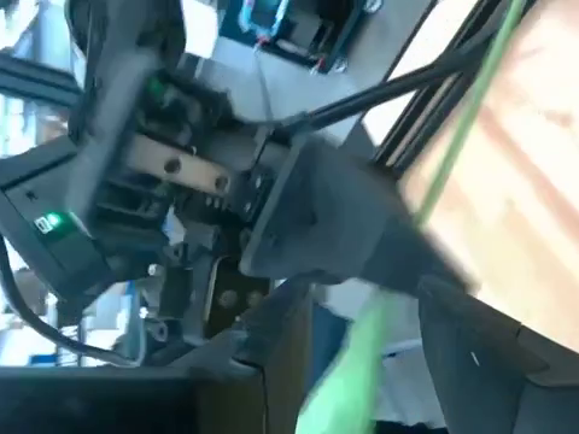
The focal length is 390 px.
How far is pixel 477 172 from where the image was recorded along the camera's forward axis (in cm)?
48.1

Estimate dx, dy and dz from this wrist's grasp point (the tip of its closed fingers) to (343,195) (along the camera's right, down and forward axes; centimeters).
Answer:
(-0.2, -2.7, 3.5)

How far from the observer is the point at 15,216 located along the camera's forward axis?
7.43 inches

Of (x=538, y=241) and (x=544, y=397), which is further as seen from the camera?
(x=538, y=241)

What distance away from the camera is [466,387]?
7.4 centimetres

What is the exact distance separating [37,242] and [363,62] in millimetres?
2488

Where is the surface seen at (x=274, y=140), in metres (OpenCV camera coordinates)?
(-0.005, -0.030, 0.157)

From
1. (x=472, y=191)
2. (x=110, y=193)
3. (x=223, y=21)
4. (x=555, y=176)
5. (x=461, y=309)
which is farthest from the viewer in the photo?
(x=223, y=21)

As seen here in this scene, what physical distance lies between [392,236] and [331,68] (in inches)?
107.17

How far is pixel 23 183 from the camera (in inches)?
7.63

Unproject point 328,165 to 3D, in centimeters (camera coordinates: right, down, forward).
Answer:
(1.5, -1.9, 14.5)

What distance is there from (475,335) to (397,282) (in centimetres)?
6.6

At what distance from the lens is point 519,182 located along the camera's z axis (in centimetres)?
42.2

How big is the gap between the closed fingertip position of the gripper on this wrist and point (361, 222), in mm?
36

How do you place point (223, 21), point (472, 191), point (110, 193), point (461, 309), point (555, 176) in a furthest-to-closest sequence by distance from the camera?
point (223, 21) > point (472, 191) > point (555, 176) > point (110, 193) > point (461, 309)

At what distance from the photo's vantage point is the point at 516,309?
0.403 m

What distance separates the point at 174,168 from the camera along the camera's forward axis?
148mm

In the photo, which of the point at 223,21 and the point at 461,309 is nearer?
the point at 461,309

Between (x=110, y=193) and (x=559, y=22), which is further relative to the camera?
(x=559, y=22)

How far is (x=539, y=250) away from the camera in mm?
388

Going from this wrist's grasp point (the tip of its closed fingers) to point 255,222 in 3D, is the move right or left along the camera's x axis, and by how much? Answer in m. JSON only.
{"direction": "left", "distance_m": 0.035}

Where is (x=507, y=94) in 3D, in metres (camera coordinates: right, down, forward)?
(0.267, -0.150, 0.455)

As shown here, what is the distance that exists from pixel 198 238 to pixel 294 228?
1.90 inches

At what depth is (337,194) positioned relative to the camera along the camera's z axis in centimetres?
14.4

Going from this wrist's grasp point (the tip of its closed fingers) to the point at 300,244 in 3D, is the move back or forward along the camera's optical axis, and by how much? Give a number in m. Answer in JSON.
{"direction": "forward", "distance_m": 0.044}

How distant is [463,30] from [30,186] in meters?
0.532

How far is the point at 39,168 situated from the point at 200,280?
0.309ft
